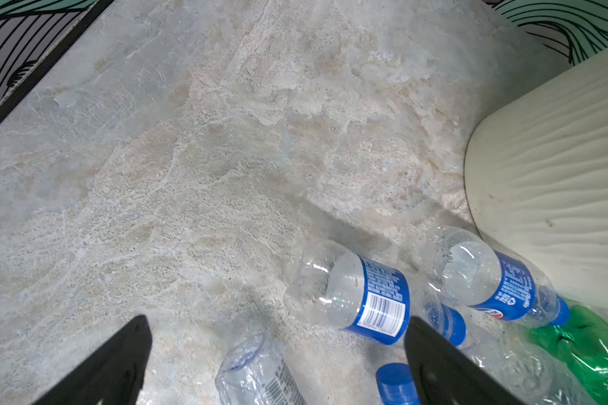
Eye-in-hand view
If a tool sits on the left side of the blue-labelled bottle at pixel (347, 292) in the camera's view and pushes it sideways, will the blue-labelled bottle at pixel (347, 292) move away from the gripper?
yes
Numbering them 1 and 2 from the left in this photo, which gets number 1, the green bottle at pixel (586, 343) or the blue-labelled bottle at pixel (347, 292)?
the blue-labelled bottle
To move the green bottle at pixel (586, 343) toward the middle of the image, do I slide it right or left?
left
